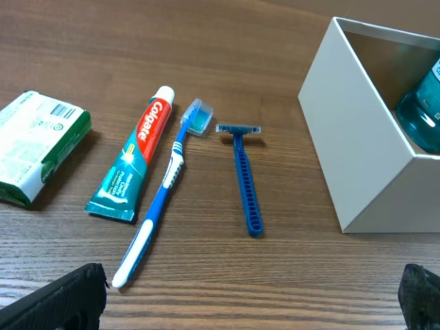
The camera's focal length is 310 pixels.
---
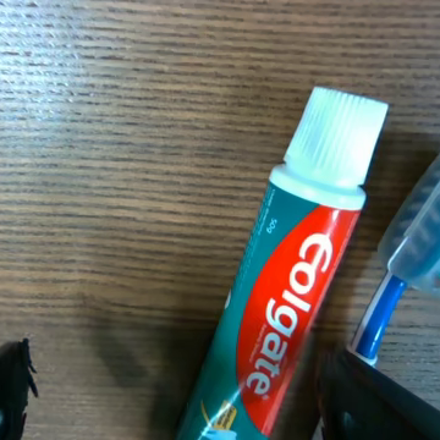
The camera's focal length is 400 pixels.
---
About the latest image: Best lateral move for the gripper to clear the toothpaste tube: left.
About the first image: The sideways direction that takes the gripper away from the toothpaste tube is right.
